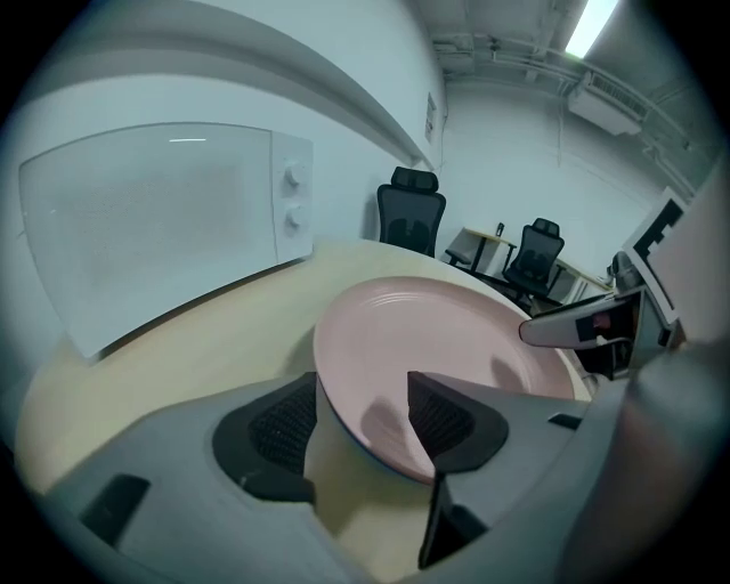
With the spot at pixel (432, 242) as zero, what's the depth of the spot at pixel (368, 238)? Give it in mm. 219
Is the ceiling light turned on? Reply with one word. Yes
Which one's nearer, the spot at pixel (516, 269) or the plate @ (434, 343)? plate @ (434, 343)
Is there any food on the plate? No, there is no food on the plate.
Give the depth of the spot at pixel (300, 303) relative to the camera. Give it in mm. 244
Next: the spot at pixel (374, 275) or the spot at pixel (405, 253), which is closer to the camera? spot at pixel (374, 275)
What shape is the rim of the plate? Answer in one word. Round
